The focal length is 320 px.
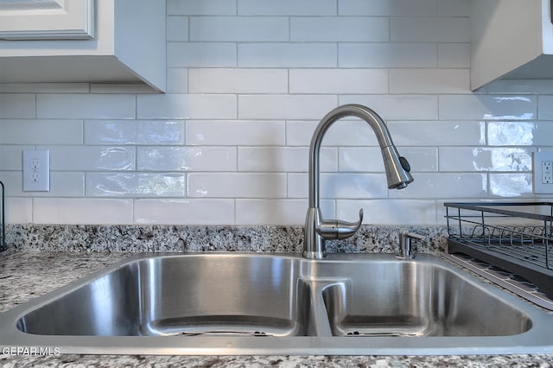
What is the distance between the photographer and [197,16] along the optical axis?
987 millimetres

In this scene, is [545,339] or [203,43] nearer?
[545,339]

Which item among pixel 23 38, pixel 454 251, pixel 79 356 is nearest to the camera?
pixel 79 356

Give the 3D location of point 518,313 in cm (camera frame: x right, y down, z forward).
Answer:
(39, 21, 51)

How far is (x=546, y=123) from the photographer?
3.19 ft

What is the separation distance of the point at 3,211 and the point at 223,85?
30.4 inches

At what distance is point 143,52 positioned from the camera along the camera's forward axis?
0.85 m

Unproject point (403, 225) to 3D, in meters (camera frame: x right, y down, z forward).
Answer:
(0.38, 0.12, 0.96)

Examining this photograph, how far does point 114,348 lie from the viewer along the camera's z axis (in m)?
0.39

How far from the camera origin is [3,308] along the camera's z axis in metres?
0.51

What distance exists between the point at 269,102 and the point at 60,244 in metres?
0.76

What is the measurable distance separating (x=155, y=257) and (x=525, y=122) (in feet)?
3.83

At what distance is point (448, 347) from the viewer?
1.26ft

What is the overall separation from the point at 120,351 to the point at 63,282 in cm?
37

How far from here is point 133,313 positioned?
2.69 feet

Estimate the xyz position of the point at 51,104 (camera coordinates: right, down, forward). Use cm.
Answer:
(-70, -25, 99)

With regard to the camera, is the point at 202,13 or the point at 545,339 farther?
the point at 202,13

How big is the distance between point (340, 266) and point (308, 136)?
0.39 meters

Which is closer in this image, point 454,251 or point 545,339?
point 545,339

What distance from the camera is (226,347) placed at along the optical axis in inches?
15.2

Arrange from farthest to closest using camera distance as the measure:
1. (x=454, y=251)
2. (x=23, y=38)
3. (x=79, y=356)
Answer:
(x=454, y=251) > (x=23, y=38) > (x=79, y=356)

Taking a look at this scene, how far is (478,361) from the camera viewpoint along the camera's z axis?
1.19 ft

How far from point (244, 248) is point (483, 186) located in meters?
0.75
